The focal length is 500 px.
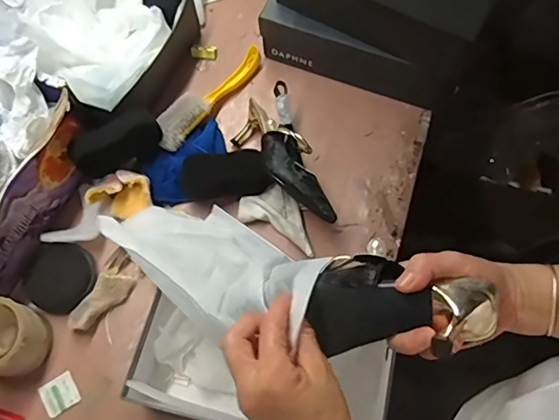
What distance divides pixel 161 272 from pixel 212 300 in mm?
70

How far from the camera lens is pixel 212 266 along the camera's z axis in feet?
1.595

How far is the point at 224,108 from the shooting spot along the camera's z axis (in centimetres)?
82.1

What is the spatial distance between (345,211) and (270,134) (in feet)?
0.512

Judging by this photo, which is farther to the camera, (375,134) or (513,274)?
(375,134)

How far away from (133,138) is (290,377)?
1.593 feet

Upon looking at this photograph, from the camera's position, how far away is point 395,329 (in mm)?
395

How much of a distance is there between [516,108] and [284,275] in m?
0.900

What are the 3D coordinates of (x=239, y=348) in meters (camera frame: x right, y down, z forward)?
(-0.028, 0.099, 0.357)

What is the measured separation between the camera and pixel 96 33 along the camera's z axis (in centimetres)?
75.4

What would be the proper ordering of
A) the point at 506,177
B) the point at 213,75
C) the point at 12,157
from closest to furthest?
the point at 12,157, the point at 213,75, the point at 506,177

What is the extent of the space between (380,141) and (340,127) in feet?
0.221

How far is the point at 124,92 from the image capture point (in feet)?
2.330

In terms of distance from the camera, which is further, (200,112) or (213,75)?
(213,75)

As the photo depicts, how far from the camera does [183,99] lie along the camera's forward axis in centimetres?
75.9

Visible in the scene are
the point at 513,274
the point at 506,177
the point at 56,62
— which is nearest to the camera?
the point at 513,274

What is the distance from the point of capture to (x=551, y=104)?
1.104 metres

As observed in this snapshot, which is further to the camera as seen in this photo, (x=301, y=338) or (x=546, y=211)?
(x=546, y=211)

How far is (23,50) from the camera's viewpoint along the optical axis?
641 millimetres

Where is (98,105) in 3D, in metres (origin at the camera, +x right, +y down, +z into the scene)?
(-0.251, -0.145, 0.693)

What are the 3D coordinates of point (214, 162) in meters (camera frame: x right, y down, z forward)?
(-0.096, -0.071, 0.743)

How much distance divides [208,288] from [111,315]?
27.5 cm

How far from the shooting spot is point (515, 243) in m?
1.237
